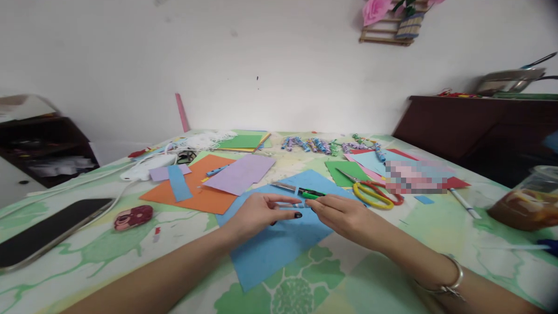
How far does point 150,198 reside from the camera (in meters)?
0.355

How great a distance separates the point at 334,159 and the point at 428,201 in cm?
28.5

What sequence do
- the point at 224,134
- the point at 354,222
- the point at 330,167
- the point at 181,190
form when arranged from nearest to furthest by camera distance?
the point at 354,222 → the point at 181,190 → the point at 330,167 → the point at 224,134

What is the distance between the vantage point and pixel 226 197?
1.158 ft

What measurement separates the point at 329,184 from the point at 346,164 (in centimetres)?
15.6

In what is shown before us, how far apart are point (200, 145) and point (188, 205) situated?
35.7cm

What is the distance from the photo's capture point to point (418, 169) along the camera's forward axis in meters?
0.450

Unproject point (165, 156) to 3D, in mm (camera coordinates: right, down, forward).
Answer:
(-385, -3, 515)

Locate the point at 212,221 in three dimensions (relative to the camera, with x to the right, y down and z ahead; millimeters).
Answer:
(-130, 169, 297)

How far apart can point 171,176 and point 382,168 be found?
655 millimetres

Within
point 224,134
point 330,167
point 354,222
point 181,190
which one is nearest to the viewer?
point 354,222

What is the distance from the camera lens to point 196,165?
0.483 m

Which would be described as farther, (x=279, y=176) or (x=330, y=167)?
(x=330, y=167)

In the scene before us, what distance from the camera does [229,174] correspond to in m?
0.434

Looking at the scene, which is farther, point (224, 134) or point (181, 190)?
point (224, 134)

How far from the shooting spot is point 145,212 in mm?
303

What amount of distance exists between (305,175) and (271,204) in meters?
0.213

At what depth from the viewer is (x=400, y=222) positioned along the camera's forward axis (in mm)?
288

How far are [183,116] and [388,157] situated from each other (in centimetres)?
106.1

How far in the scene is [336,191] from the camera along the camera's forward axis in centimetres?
37.4

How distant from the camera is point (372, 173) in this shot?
45.7 cm

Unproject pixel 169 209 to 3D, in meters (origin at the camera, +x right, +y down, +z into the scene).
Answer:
(-0.235, 0.150, 0.327)
